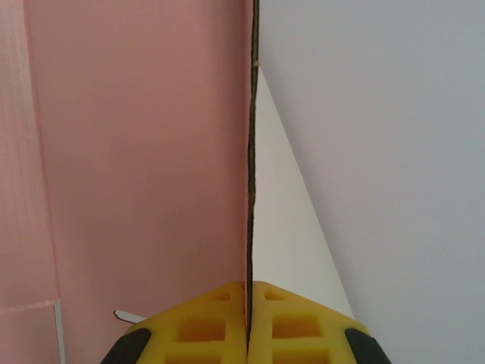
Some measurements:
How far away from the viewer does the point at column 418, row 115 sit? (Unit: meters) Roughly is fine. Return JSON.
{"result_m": 0.40}

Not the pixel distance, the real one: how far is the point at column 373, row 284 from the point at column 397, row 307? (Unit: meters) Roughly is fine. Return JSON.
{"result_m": 0.05}

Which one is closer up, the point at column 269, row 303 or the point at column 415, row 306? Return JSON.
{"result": "point at column 269, row 303"}

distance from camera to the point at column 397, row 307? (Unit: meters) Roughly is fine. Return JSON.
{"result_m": 0.50}

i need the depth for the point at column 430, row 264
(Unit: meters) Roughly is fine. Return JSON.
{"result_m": 0.45}

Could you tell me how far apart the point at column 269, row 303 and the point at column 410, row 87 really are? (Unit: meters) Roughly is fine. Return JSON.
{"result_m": 0.42}

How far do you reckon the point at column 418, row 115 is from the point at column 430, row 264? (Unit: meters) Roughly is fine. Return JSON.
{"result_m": 0.23}

